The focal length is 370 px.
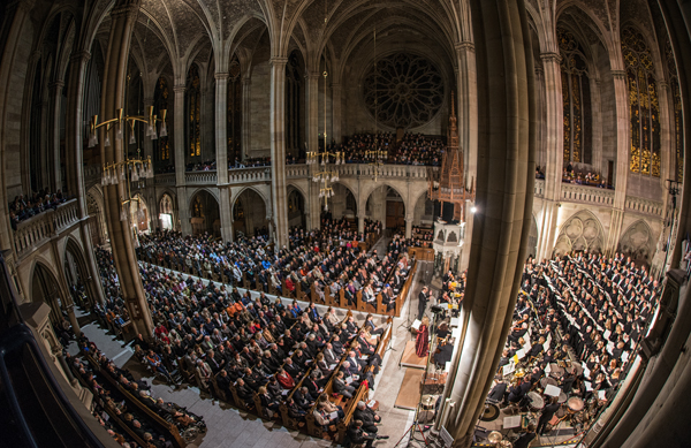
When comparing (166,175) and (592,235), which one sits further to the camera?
(166,175)

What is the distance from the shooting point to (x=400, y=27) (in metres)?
26.8

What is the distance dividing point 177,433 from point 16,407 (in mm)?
7807

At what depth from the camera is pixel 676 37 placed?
477cm

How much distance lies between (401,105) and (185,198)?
695 inches

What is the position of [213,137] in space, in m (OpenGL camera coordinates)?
(-9.29, 6.08, -26.23)

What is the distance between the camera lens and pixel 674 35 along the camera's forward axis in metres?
4.76

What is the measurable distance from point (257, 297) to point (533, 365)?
9.94m

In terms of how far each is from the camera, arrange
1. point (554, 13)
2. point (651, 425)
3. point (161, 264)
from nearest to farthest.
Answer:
point (651, 425)
point (554, 13)
point (161, 264)

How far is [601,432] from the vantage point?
178 inches

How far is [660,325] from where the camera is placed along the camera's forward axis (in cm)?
402

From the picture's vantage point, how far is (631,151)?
16.7 metres

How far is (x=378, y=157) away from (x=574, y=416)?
62.1 feet

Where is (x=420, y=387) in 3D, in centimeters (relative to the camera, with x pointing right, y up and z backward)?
(201, -437, -995)

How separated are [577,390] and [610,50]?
1467cm

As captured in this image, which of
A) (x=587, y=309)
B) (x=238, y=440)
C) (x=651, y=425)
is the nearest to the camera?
(x=651, y=425)

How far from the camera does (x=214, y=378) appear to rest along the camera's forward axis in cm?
963

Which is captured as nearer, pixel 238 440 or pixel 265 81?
pixel 238 440

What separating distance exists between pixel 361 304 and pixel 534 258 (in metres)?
10.6

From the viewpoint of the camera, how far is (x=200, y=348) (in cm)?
1085

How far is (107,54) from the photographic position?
1118cm

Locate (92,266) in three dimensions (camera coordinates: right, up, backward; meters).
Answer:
(-10.31, -1.74, -15.19)
